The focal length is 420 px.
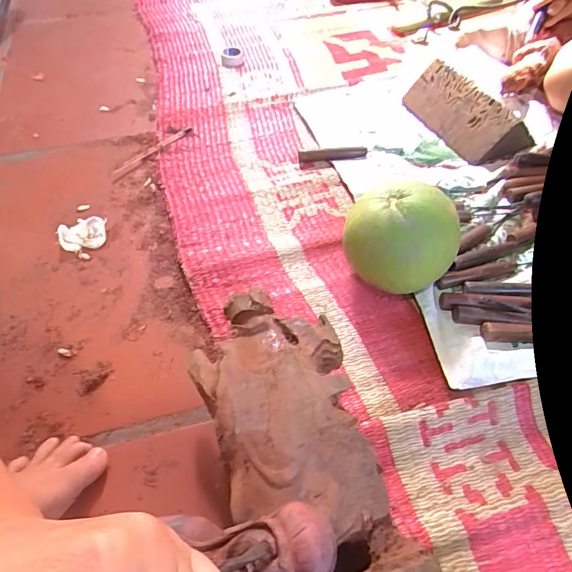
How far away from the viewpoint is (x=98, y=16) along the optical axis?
3.367ft

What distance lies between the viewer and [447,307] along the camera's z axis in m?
0.522

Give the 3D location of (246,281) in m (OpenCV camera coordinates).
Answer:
(-0.052, -0.006, 0.557)

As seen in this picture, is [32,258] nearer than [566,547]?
No

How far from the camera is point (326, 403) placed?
1.224ft

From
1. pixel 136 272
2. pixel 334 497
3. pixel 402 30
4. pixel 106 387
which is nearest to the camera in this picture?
pixel 334 497

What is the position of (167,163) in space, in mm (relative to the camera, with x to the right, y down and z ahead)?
(-193, -199, 691)

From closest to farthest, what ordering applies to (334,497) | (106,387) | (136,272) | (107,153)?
1. (334,497)
2. (106,387)
3. (136,272)
4. (107,153)

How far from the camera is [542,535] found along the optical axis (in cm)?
38.7

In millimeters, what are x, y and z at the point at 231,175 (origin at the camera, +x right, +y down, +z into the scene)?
(-87, -175, 675)

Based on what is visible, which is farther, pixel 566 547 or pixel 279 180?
pixel 279 180

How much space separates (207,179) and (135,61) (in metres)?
0.411

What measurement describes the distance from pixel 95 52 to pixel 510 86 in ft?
2.756

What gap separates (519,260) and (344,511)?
40.9 centimetres

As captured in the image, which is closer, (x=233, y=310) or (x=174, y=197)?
(x=233, y=310)

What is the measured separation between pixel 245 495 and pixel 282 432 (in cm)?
5.7

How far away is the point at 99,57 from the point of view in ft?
2.978

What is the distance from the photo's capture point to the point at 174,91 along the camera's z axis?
822 mm

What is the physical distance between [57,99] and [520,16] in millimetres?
938

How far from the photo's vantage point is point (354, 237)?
487mm

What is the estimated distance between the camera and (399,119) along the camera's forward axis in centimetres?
74.5

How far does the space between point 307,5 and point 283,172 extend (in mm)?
609

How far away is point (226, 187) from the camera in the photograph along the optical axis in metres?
0.660
